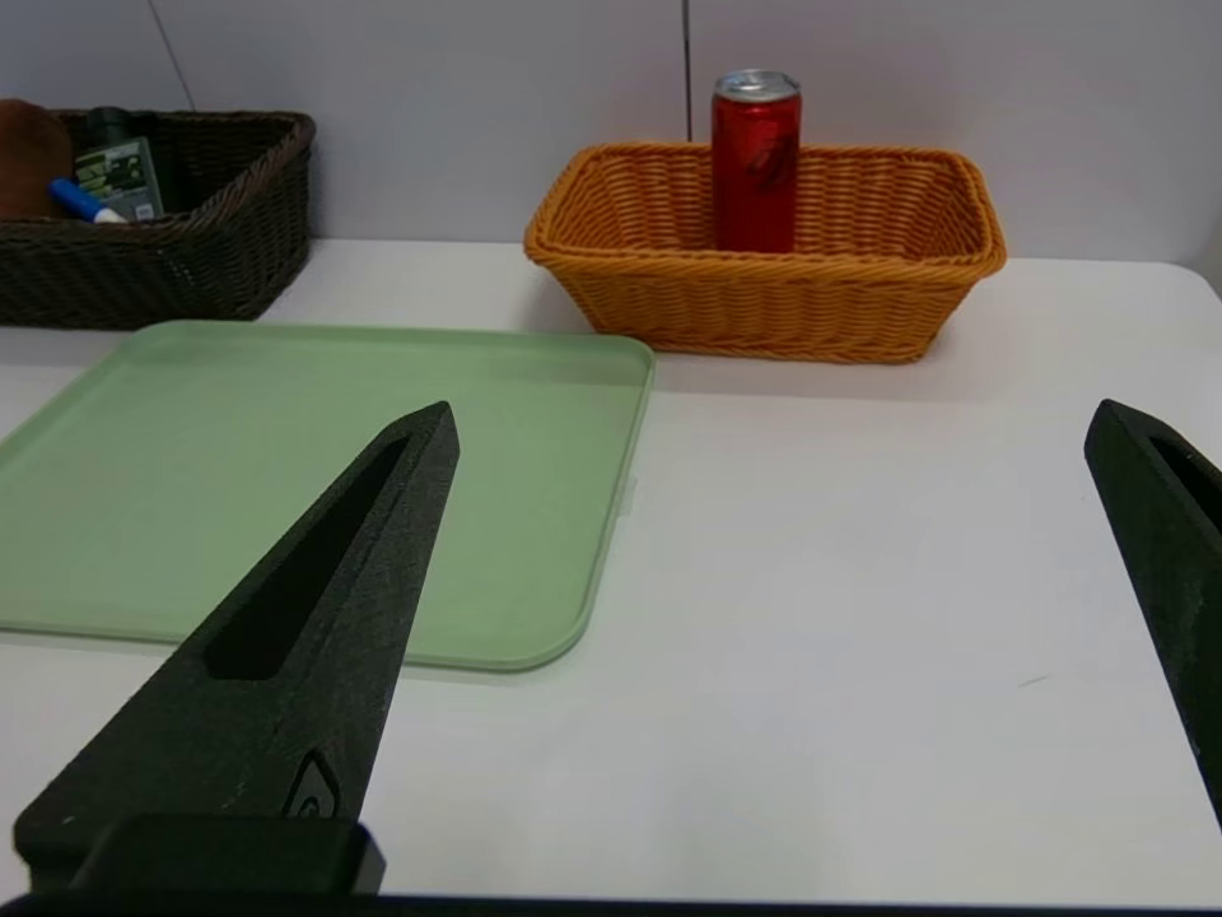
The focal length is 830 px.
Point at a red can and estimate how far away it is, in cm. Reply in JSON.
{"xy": [756, 161], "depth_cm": 51.0}
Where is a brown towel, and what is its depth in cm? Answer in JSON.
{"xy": [9, 157], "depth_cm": 56.6}
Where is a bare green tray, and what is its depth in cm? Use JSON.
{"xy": [195, 473], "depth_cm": 48.0}
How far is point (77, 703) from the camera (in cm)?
36.6
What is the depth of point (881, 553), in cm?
42.5
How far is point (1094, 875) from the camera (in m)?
0.301
